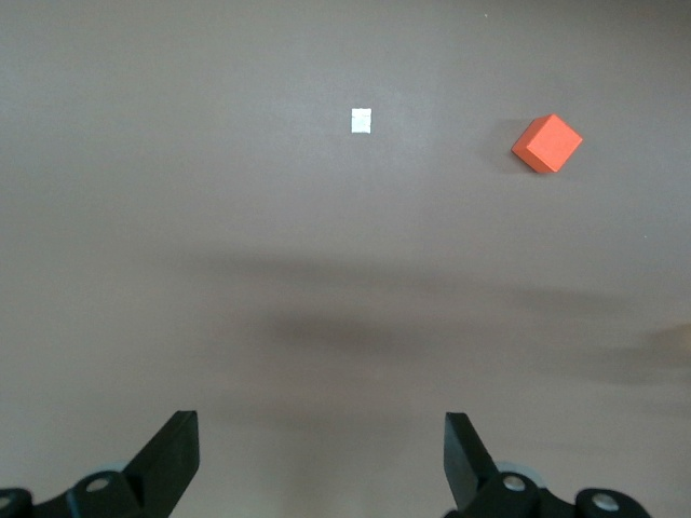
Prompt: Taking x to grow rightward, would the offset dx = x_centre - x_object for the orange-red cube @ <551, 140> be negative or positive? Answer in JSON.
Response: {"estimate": "negative"}

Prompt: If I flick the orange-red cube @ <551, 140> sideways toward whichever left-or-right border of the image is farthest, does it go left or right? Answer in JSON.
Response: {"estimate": "left"}

